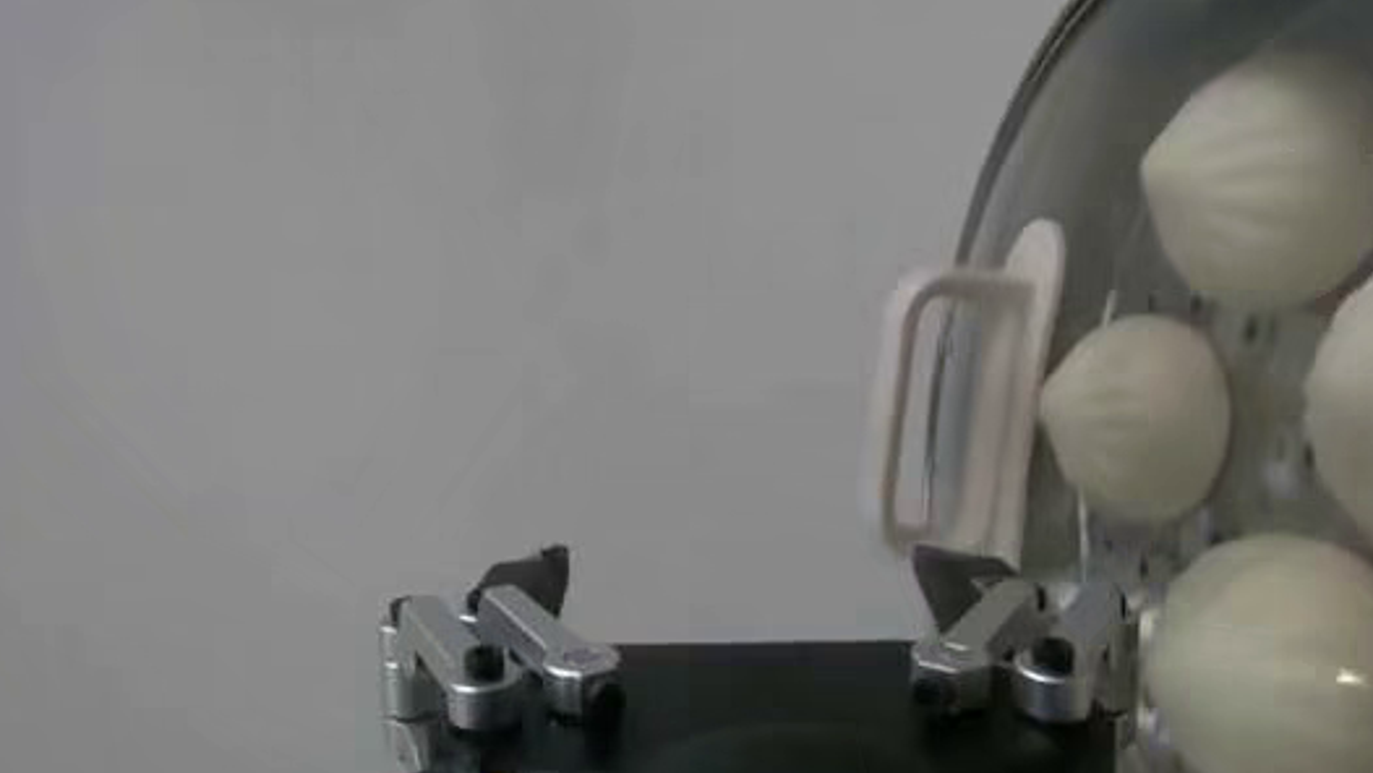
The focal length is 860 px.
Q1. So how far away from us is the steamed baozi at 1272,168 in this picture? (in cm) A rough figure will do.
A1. 24

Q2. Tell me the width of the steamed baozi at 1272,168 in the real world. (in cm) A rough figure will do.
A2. 6

